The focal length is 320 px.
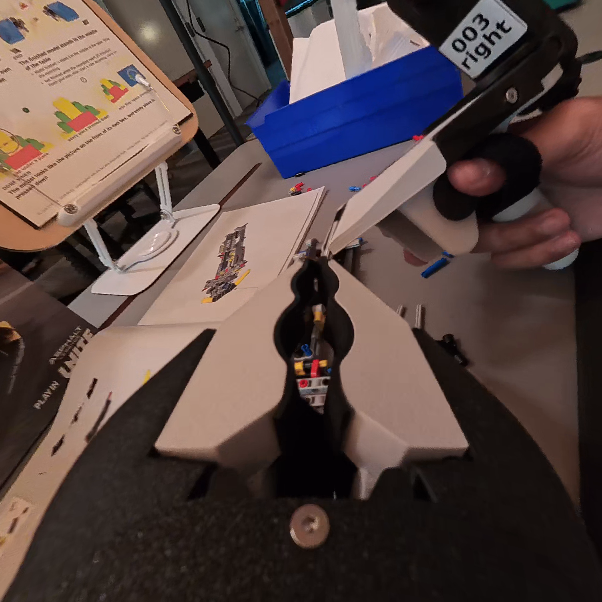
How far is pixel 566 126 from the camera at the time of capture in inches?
5.69

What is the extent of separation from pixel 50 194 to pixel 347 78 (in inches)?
15.20

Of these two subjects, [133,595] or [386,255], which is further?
[386,255]

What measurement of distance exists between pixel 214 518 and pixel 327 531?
0.058 feet

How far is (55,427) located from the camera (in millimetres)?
324

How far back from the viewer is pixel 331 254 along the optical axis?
15.7 centimetres

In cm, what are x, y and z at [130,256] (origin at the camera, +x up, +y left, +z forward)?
(7.9, 29.9, 58.2)

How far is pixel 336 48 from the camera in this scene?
53.0cm

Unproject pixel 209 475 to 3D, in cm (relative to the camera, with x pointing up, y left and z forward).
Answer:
(-3.3, 1.7, 6.1)

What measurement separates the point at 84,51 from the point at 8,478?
515 millimetres

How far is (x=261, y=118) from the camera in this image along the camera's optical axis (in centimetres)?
51.7

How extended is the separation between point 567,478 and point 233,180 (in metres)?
0.664

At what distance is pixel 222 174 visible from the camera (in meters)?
0.719

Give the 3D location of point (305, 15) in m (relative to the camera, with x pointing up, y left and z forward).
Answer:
(3.847, -0.078, 4.349)

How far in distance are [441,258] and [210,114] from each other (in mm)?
5403

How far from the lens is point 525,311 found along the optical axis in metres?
0.210

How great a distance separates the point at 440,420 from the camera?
0.069m

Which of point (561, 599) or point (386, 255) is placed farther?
point (386, 255)

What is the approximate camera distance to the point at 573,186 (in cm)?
17.3

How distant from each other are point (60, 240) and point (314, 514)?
45.7 centimetres
